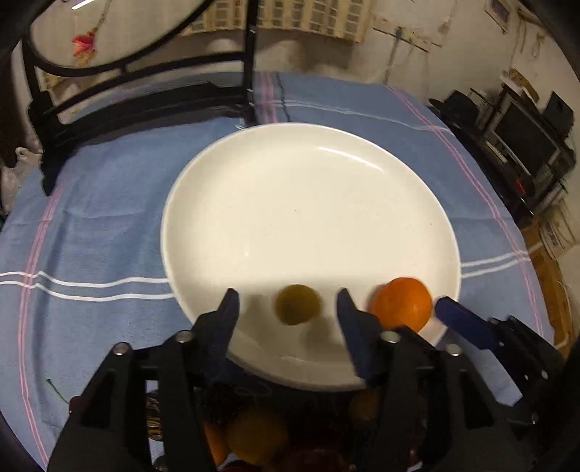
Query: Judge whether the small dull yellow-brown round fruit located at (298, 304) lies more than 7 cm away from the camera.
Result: Yes
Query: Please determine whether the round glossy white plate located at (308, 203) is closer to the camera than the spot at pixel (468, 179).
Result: Yes
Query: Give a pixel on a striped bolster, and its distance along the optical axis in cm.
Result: No striped bolster in view
